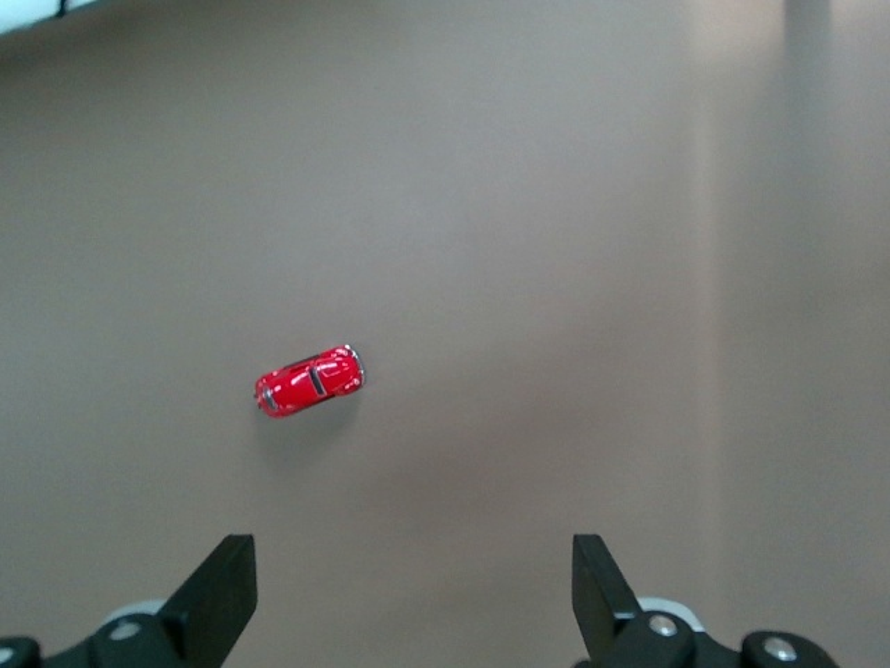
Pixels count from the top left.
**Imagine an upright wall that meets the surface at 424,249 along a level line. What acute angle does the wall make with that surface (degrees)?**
90

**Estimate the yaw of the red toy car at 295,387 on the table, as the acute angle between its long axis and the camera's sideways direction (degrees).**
20

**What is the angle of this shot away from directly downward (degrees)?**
6

